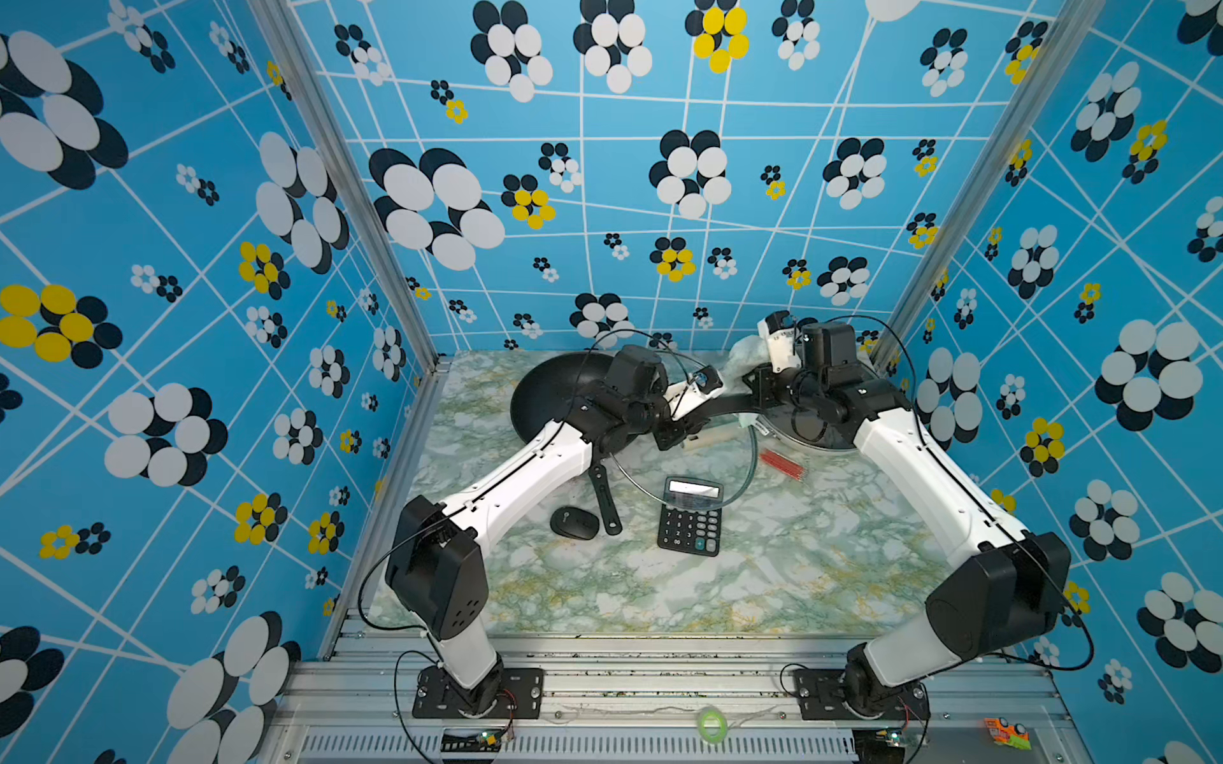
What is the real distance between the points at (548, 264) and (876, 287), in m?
0.761
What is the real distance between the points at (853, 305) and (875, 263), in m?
0.118
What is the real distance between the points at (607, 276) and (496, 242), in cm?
25.5
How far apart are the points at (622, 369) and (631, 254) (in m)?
0.526
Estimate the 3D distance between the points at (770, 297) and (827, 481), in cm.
44.9
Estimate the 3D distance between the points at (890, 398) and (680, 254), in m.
0.602
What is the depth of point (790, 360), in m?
0.727
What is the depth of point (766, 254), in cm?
104.1
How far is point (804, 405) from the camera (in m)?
0.680
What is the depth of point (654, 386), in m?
0.743
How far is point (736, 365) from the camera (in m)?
0.789
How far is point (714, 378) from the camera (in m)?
0.656
